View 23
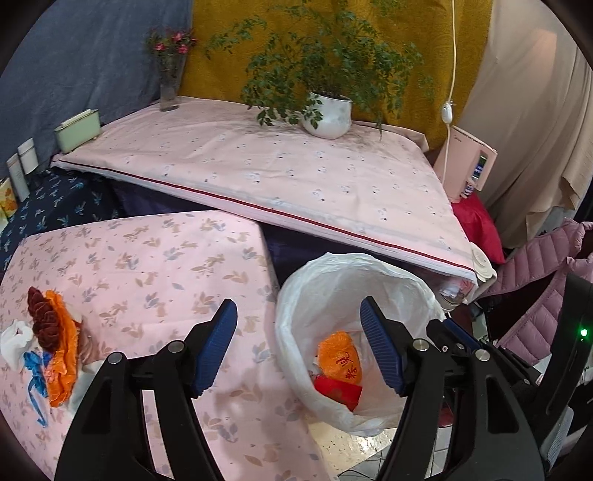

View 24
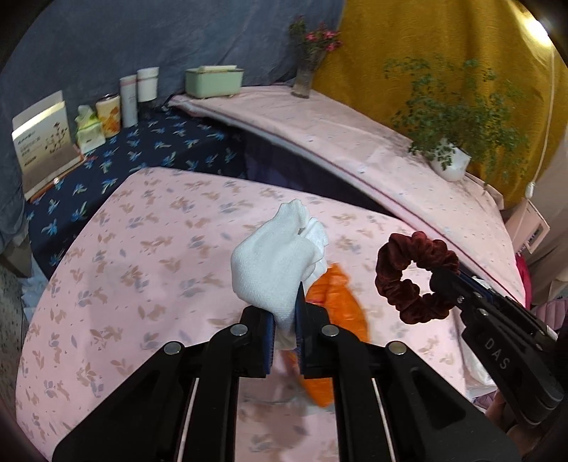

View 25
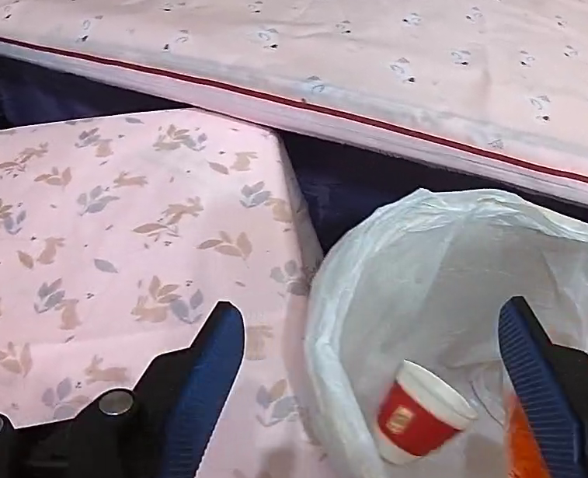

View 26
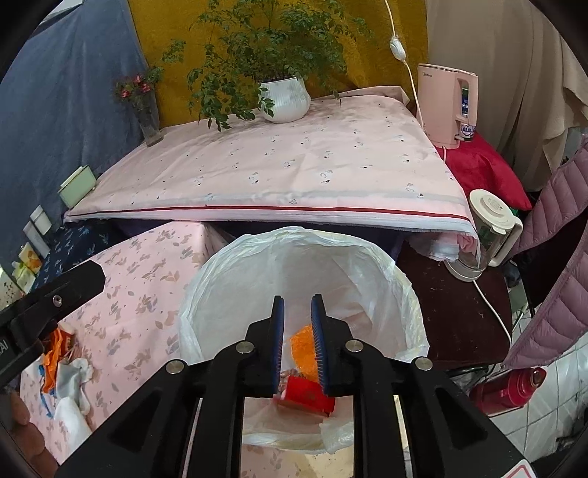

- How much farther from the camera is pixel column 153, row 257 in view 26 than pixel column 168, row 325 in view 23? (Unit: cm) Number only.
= 10.4
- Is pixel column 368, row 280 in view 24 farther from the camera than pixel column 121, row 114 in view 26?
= No.
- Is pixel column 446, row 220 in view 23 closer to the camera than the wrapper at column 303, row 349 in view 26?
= No.
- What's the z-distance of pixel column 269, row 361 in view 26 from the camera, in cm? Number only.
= 7.3
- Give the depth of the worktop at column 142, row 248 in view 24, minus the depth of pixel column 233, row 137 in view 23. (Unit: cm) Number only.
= -30.9
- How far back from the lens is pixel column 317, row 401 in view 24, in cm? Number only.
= 15.2
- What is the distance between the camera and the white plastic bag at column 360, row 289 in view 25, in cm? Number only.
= 28.1
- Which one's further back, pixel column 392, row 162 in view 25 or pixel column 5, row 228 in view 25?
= pixel column 392, row 162 in view 25
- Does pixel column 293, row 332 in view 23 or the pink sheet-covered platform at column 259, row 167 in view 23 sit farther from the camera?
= pink sheet-covered platform at column 259, row 167 in view 23
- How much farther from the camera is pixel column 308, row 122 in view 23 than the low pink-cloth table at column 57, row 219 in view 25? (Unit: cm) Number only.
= 30.0
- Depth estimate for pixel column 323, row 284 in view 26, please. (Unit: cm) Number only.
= 34.1
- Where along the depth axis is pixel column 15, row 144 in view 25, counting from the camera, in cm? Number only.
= 37.8
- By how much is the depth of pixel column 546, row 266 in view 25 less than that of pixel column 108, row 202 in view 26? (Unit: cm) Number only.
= 14.4
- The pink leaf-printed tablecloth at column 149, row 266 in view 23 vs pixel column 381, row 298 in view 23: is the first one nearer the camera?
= Yes.
